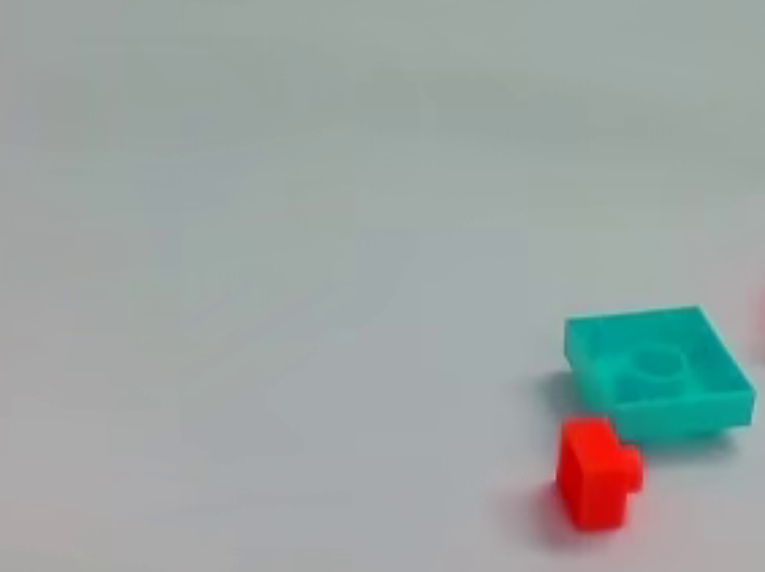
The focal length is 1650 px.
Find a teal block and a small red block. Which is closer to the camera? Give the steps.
Teal block: pixel (655, 370), depth ≈ 35.1 cm
Small red block: pixel (600, 470), depth ≈ 31.7 cm
Depths: 31.7 < 35.1
Closer: small red block
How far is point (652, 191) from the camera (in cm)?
43.8
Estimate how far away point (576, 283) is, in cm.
39.9
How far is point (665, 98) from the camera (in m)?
0.484
